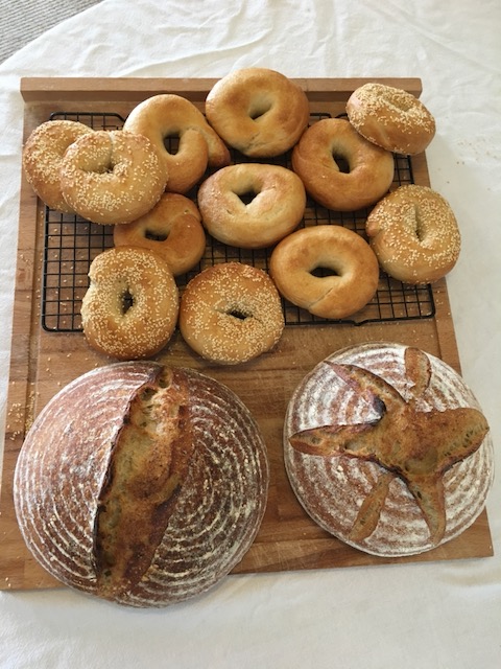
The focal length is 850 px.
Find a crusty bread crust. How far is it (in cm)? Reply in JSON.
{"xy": [141, 483], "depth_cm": 71.5}
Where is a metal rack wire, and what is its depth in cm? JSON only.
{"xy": [98, 237], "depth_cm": 89.7}
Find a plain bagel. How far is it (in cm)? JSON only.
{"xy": [258, 111], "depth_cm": 91.6}
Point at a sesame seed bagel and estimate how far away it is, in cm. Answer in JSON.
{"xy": [129, 303], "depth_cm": 85.7}
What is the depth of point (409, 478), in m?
0.772
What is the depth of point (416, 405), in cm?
78.8
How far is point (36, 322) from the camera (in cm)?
87.6
